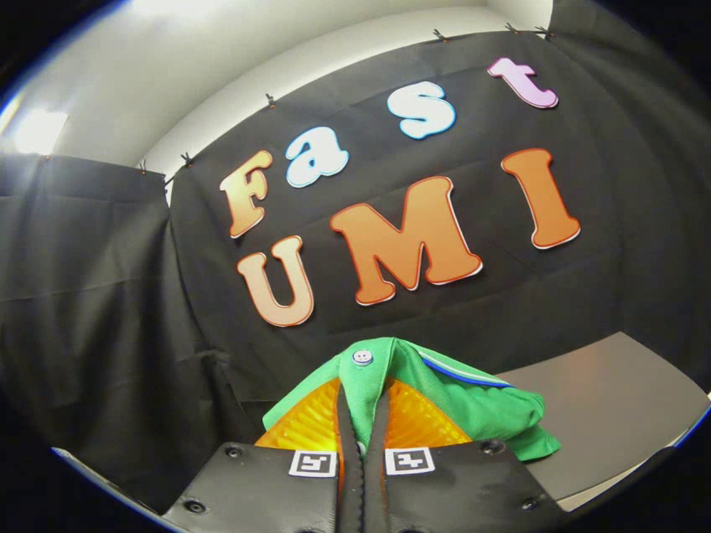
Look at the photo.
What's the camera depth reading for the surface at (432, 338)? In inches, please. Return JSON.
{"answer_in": 31.0}
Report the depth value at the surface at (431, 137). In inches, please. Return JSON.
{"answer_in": 31.6}
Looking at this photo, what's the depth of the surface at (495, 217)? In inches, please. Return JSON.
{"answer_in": 28.7}
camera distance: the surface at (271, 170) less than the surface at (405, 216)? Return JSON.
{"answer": false}
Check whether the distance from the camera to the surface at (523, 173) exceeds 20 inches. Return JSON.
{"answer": true}
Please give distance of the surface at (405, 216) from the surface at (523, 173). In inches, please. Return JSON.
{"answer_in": 16.6}
